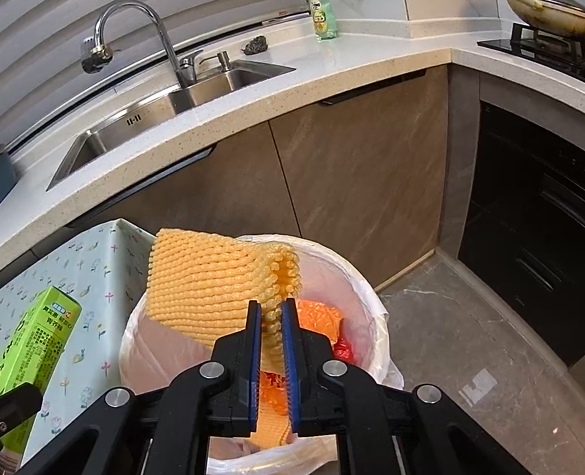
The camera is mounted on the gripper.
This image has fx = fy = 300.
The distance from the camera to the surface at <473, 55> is 517 millimetres.
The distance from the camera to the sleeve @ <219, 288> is 148 millimetres.
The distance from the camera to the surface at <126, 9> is 669 millimetres.
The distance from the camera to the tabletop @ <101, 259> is 356 millimetres.
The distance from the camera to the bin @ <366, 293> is 268 millimetres.
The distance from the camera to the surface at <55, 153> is 705 millimetres.
